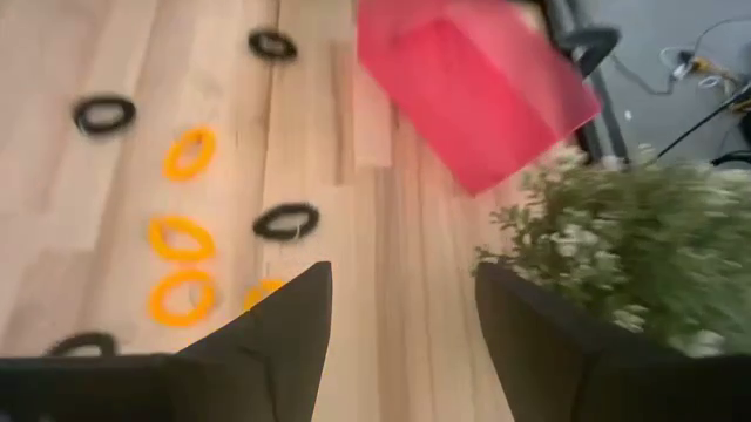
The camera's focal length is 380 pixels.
Relative to the pink bin seen at (x=494, y=99), which way is the orange keychain seen at (x=200, y=135) in the photo: right or left?
left
Keeping the pink bin seen at (x=494, y=99) where it is, which way must the black keychain seen at (x=92, y=128) be moved to reach it, right or left?
right
